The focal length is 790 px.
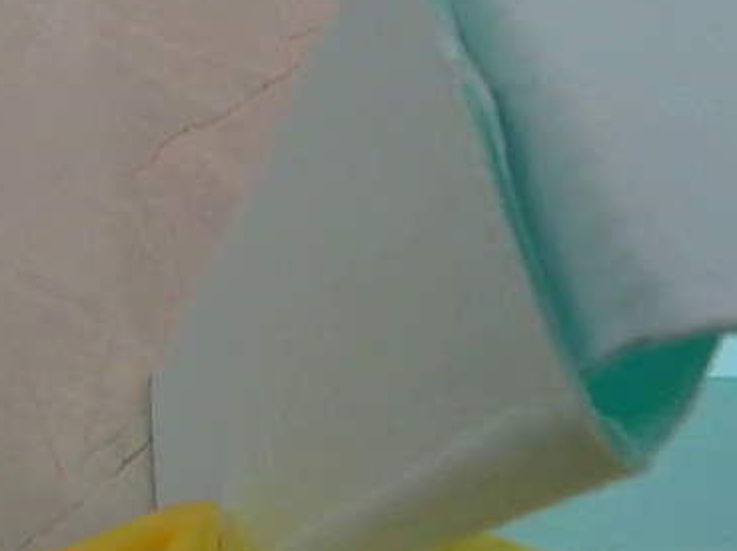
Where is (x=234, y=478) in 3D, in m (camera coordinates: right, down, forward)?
(-0.016, 0.024, 0.091)

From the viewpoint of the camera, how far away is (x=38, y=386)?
12.5cm

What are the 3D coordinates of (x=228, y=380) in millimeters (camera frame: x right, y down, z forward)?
(-17, 13, 95)

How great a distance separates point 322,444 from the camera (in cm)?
7.2

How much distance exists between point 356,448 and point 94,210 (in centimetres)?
9.5

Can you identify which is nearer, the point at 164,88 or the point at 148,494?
the point at 148,494

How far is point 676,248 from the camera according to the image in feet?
0.16

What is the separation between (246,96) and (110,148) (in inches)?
1.33

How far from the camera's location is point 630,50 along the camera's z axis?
2.36 inches

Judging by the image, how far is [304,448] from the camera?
0.247 feet

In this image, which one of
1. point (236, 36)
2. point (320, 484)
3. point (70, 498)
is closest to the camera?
point (320, 484)

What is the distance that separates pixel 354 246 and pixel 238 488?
37 mm

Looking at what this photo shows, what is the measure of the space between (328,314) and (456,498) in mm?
22

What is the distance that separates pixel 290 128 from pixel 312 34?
0.11 metres

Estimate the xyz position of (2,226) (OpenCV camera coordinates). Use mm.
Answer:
(-65, -9, 134)

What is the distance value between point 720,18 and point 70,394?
106mm

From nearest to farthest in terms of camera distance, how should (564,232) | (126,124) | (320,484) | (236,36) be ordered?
(564,232)
(320,484)
(126,124)
(236,36)

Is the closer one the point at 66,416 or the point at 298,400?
the point at 298,400

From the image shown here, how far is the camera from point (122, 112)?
0.15m

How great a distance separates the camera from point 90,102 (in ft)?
0.50

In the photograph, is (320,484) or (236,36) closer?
(320,484)

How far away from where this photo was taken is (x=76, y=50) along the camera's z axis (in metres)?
0.16

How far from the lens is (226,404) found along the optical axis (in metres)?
0.10
